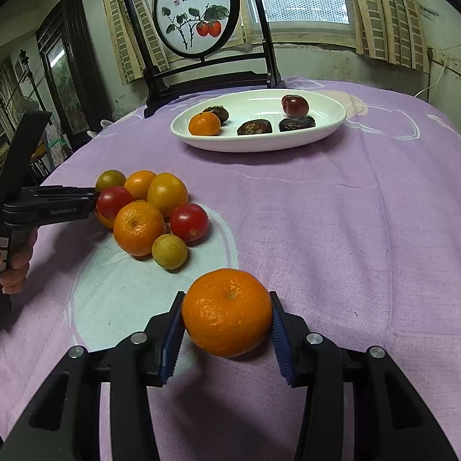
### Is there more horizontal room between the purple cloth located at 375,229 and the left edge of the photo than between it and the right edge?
yes

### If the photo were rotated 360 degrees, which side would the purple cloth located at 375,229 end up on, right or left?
right

